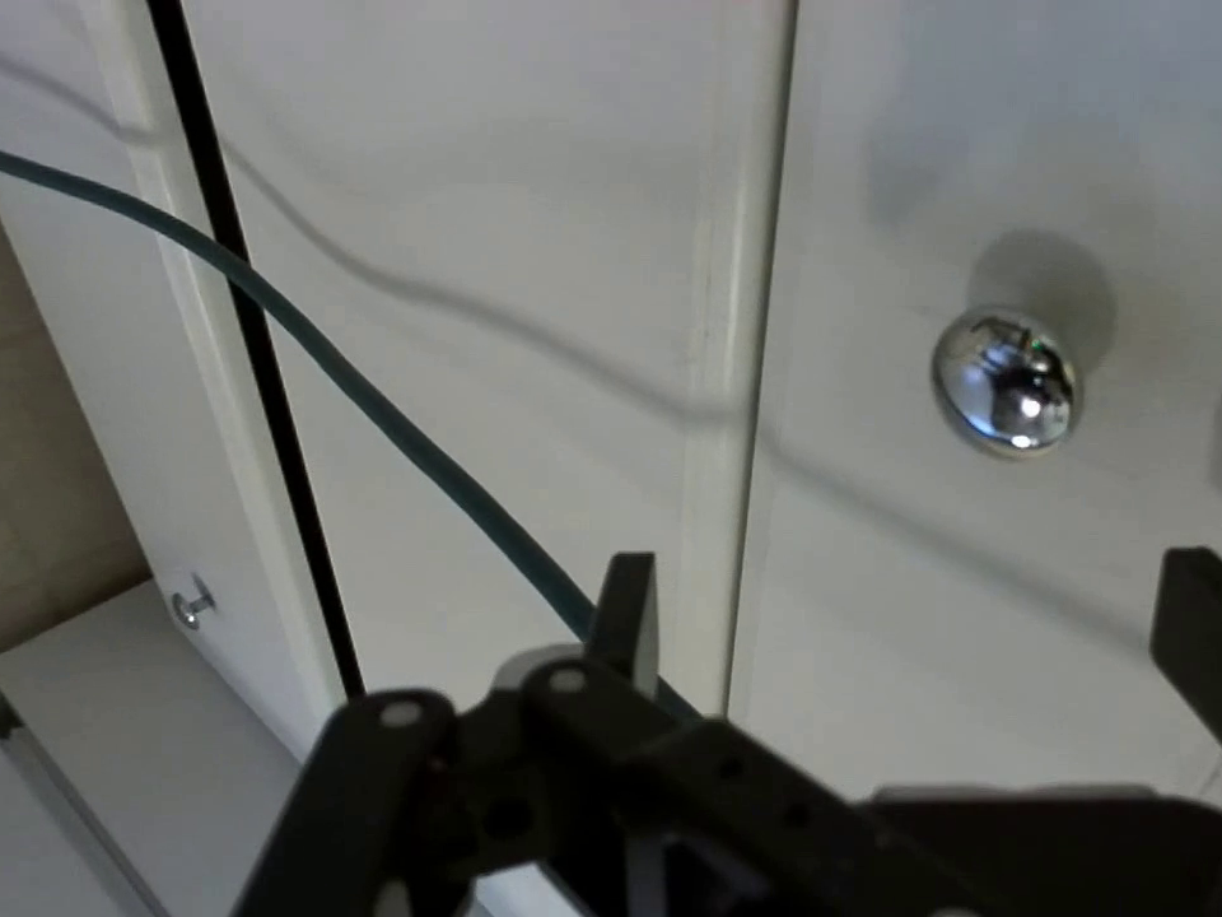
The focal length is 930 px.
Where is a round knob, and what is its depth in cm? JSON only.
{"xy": [1001, 367], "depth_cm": 18.8}
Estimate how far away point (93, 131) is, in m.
0.406
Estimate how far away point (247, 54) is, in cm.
33.2
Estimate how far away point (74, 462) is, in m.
0.834
